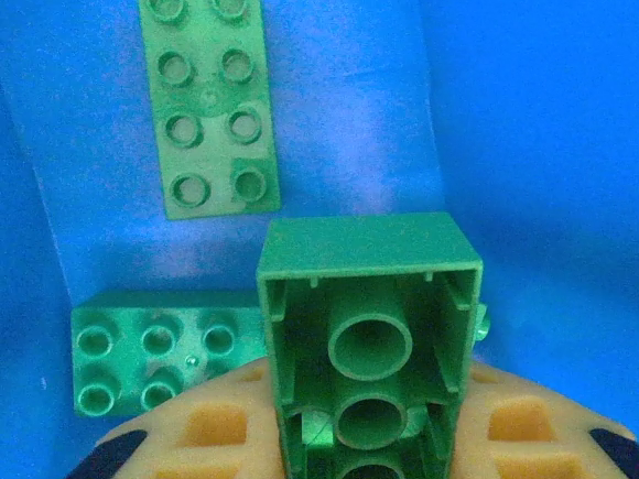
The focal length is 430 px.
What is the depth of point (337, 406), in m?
0.07
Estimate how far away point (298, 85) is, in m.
0.14
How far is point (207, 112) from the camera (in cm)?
11.7
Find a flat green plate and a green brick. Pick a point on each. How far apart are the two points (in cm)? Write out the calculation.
Flat green plate: at (207, 95), depth ≈ 11.6 cm
Green brick: at (369, 311), depth ≈ 6.7 cm
Difference in the image plane ≈ 6.4 cm
Depth difference = 11.6 - 6.7 = 4.9 cm
Distance = √(difference in the image plane² + depth difference²) = √(6.4² + 4.9²) = 8.1 cm
